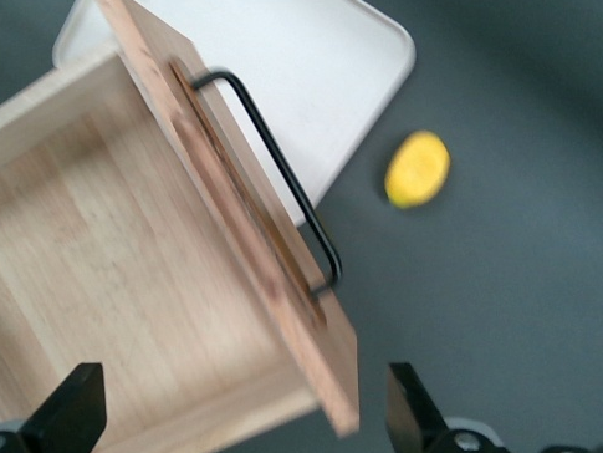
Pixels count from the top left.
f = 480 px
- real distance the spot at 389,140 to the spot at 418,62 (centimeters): 9.0
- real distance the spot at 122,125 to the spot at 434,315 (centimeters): 42.0
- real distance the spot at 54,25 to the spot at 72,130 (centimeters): 33.1
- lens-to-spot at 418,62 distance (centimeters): 53.5
